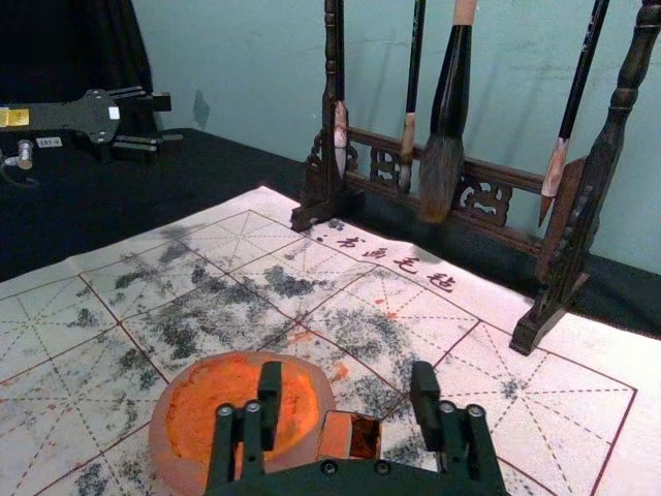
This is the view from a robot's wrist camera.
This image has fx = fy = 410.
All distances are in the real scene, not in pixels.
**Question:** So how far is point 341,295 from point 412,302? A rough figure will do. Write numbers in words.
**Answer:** fifty-seven millimetres

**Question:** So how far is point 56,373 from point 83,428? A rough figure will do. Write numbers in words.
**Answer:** sixty millimetres

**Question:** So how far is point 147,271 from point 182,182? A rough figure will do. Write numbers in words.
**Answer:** two hundred thirty-seven millimetres

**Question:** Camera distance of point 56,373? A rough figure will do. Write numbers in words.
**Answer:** two hundred seventy-five millimetres

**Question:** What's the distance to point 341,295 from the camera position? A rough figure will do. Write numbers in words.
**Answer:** three hundred thirty-three millimetres

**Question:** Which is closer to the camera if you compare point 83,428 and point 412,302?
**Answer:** point 83,428

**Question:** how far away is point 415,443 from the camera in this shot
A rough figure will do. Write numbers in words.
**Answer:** two hundred twenty-two millimetres

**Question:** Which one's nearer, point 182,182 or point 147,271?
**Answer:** point 147,271

